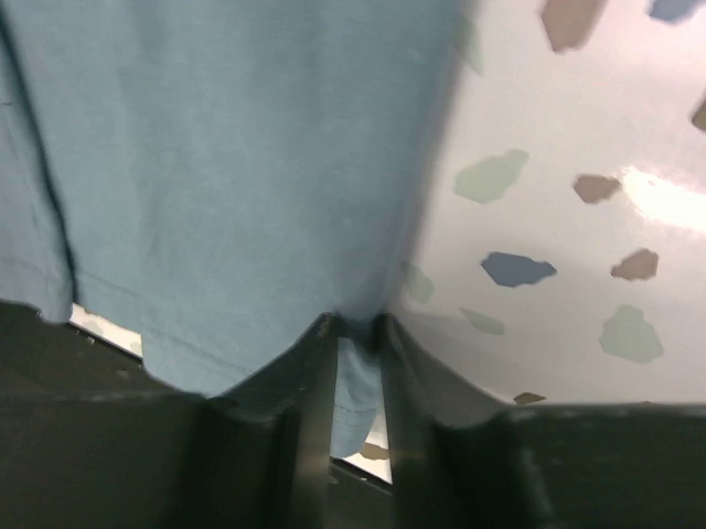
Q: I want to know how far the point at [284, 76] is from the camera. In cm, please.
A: 11.4 centimeters
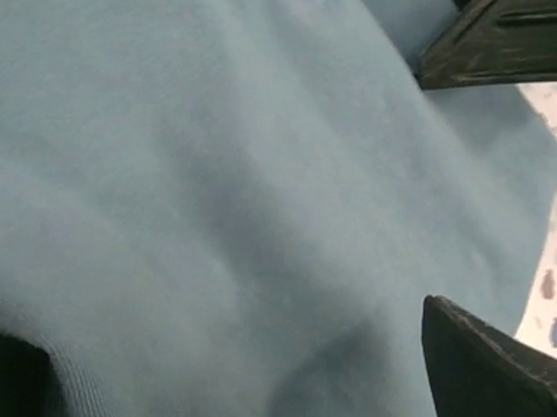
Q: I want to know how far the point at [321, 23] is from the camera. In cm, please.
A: 21.2 centimeters
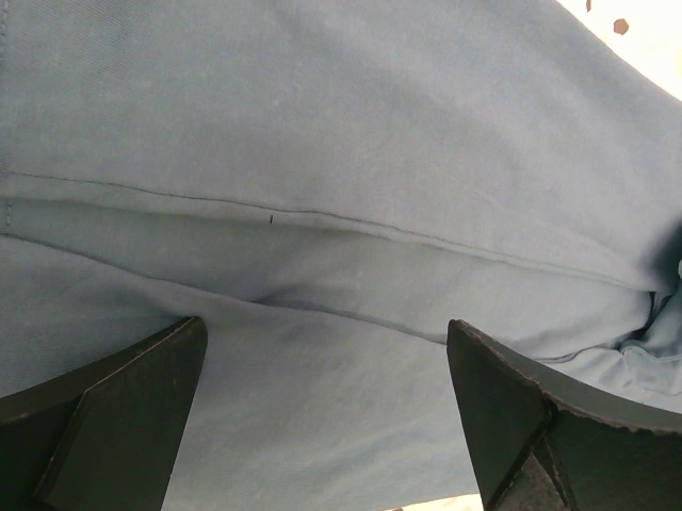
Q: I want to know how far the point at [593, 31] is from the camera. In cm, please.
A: 21.5 centimeters
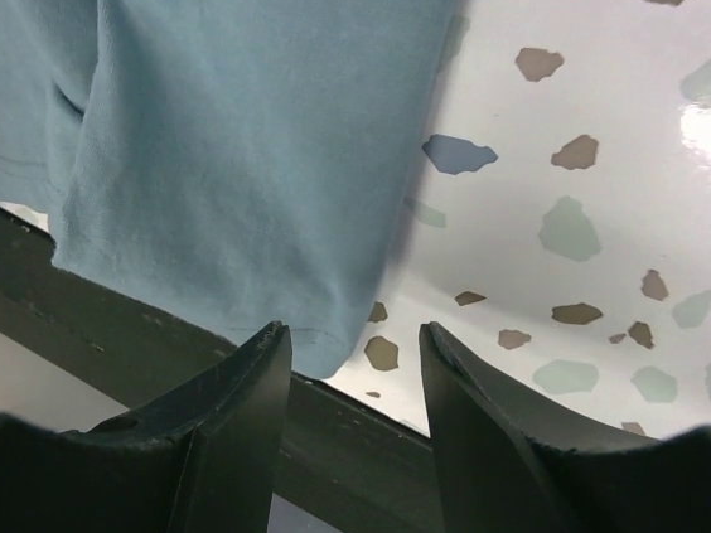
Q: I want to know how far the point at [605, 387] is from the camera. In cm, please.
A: 15.9 centimeters
